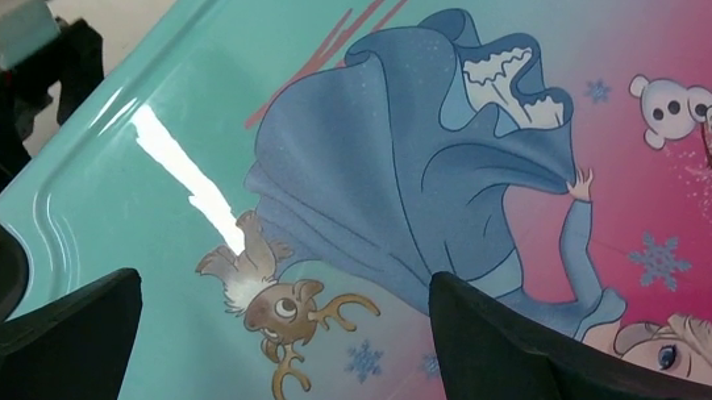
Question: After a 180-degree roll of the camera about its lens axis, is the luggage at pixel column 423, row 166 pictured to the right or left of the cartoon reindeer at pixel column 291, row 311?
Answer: left

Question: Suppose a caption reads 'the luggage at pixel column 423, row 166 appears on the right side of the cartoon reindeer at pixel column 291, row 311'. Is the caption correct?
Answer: yes

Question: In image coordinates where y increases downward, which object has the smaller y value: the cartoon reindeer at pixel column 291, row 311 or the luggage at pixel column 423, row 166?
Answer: the luggage

